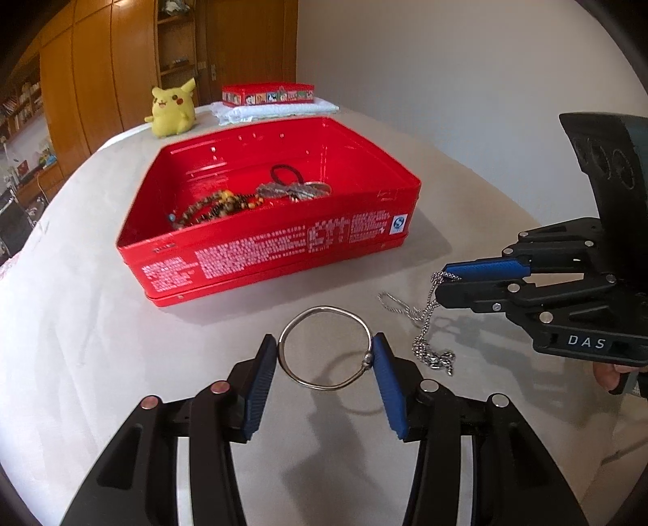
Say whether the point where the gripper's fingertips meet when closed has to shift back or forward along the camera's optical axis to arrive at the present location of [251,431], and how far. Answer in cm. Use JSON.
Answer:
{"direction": "back", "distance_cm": 6.3}

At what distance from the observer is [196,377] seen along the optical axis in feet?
0.459

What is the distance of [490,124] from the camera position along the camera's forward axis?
699mm

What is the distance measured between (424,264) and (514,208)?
28.8 cm

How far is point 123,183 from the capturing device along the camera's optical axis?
12.71 inches

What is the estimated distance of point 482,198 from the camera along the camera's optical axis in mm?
332

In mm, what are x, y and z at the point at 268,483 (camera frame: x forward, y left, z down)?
(100, 31, 117)

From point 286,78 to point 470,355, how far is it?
2.925 m

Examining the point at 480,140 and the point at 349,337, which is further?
the point at 480,140

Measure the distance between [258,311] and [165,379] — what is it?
0.088 metres

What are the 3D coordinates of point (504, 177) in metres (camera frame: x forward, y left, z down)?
(0.758, -0.734, -0.399)

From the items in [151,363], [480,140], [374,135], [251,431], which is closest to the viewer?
[251,431]

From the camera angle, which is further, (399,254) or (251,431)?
(399,254)

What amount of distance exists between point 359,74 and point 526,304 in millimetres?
1778

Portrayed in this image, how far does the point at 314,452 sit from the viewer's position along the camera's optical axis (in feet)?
0.381

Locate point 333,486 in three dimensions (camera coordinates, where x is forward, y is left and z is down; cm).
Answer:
(10.2, -0.6, 11.9)

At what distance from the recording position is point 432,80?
2.709 ft

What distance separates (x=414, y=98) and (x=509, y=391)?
1358 millimetres

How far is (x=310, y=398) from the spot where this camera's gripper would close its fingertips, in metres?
0.042

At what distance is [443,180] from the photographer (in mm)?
354

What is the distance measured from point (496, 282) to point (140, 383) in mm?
237

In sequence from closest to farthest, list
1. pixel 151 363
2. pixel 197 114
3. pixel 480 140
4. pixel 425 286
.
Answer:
pixel 151 363
pixel 425 286
pixel 197 114
pixel 480 140

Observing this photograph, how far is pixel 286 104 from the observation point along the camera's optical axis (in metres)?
0.572

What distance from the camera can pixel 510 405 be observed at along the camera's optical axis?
5.6cm

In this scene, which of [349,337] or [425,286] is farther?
[425,286]

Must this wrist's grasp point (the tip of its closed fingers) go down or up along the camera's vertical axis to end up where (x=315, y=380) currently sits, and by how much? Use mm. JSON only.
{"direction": "down", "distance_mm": 32}

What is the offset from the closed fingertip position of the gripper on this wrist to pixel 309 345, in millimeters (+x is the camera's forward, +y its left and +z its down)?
(33, 10, 13)
